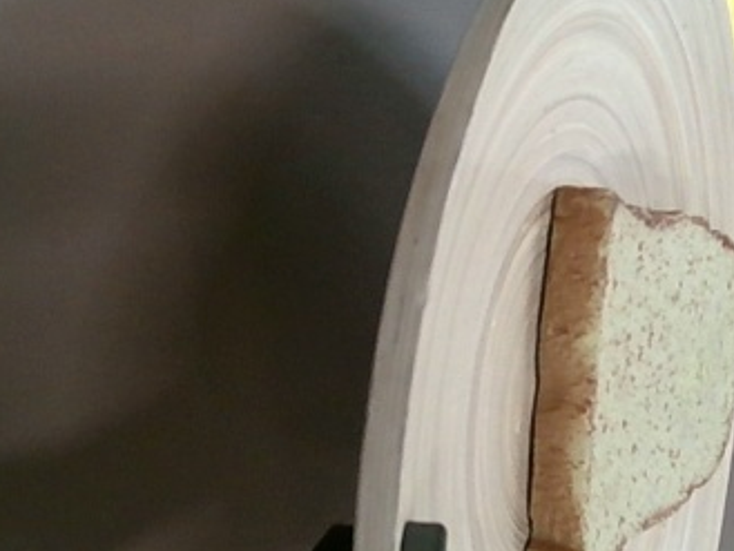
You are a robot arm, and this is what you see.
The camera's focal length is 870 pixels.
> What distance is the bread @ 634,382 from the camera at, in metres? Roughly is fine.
0.24 m
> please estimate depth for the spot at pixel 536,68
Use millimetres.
196 mm
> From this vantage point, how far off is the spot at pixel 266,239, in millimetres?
267 mm
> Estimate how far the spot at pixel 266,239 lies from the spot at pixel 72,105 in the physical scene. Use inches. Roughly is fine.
3 in
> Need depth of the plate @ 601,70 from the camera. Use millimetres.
229 mm
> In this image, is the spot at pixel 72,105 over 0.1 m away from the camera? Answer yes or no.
yes
